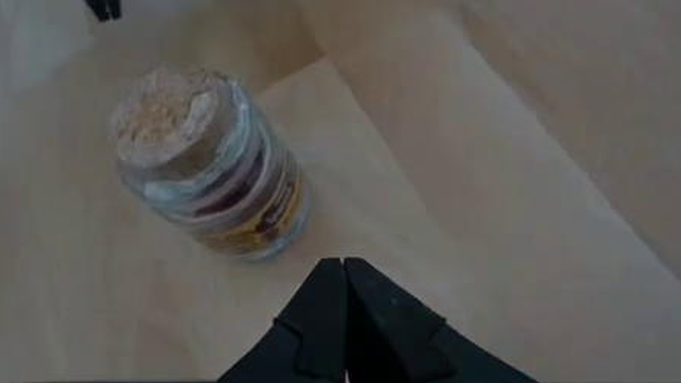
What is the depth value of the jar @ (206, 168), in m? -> 0.117
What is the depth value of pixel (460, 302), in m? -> 0.147
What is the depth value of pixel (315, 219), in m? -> 0.168
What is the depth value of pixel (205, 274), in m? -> 0.168
